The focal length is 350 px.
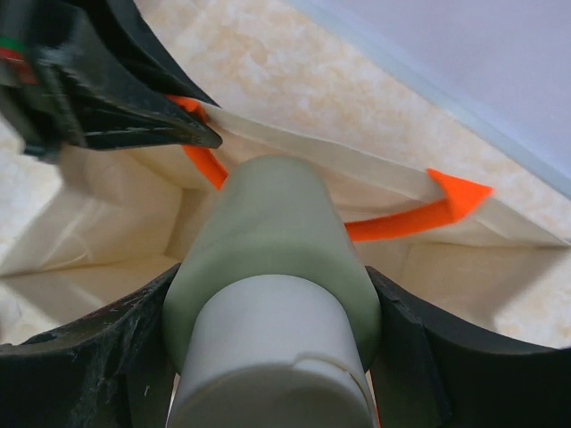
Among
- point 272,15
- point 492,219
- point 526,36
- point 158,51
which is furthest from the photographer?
point 272,15

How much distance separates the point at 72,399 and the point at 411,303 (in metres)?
0.081

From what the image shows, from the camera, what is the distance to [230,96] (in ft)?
1.477

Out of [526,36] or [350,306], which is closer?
[350,306]

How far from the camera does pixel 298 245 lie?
9.8cm

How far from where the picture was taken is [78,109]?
15.4cm

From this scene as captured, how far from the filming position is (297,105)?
1.498 feet

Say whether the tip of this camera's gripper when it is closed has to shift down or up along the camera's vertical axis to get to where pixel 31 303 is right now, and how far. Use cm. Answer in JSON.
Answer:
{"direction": "down", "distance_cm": 2.6}

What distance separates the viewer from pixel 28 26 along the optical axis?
11.6 cm

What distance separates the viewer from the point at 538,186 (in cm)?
47.8

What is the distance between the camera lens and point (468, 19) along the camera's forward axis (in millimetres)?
376

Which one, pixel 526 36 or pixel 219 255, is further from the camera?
pixel 526 36

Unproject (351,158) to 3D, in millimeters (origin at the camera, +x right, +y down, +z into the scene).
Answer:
(40, -35, 210)

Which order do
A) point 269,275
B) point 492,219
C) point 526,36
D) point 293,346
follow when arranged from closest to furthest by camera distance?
1. point 293,346
2. point 269,275
3. point 492,219
4. point 526,36

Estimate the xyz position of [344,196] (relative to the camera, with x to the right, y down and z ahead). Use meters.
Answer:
(0.040, -0.014, 0.238)

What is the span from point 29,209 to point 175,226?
0.640ft

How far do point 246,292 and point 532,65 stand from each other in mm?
445

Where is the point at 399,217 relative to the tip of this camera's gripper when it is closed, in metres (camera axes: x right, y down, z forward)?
(0.079, -0.020, 0.083)

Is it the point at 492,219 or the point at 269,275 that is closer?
the point at 269,275

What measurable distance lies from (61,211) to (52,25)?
0.430 feet

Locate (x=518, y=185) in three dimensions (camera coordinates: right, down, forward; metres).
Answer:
(0.321, -0.043, 0.476)

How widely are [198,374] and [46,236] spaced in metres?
0.190

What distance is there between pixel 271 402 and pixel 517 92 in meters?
0.491

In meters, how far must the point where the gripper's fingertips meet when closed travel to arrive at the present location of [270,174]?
0.043

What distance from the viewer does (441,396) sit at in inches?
2.64

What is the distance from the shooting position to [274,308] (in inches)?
3.31

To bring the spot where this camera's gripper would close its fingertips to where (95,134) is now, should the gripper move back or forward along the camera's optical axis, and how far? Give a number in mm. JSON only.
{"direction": "forward", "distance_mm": 35}
